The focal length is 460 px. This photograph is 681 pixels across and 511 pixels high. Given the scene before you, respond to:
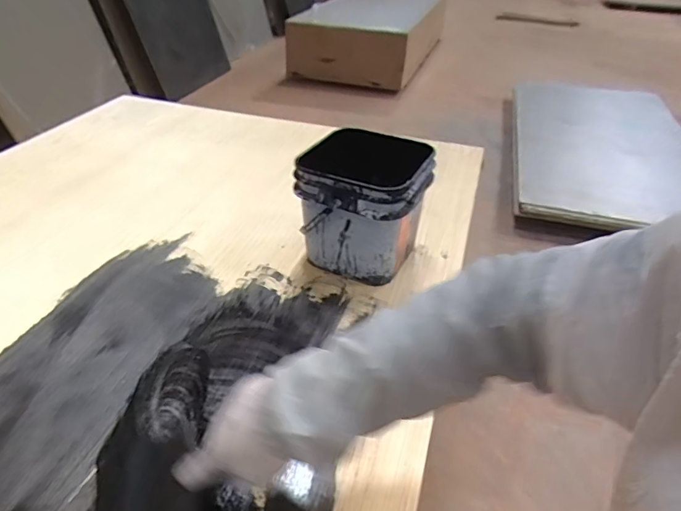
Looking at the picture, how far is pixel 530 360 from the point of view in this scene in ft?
1.354

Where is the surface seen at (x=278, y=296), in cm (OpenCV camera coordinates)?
(-10.7, 7.1, 79.6)

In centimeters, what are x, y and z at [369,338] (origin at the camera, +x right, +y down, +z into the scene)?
(2.7, 7.7, 43.0)

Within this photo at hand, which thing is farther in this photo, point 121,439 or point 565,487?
point 565,487

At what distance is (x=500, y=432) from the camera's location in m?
1.491

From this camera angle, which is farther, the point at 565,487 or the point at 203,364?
the point at 565,487

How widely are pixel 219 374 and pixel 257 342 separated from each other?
7.5 centimetres

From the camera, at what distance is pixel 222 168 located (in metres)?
1.144

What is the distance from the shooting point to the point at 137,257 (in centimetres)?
87.3

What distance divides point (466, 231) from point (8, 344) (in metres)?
0.884

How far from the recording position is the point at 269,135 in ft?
4.237

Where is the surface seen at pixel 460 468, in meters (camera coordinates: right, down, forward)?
(0.373, 0.663, 1.435)

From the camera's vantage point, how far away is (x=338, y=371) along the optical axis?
1.365 ft

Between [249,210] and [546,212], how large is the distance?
6.850 ft

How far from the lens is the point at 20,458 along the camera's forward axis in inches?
21.73

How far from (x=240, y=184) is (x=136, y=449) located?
659 millimetres

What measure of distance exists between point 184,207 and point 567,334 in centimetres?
88.1

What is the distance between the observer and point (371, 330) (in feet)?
1.432

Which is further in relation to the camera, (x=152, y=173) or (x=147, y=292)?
(x=152, y=173)

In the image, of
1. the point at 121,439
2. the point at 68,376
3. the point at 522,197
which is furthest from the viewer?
the point at 522,197

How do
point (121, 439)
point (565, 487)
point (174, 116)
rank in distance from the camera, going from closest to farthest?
point (121, 439)
point (174, 116)
point (565, 487)

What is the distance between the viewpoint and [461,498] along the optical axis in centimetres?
139.6

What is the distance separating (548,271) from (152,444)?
500 millimetres
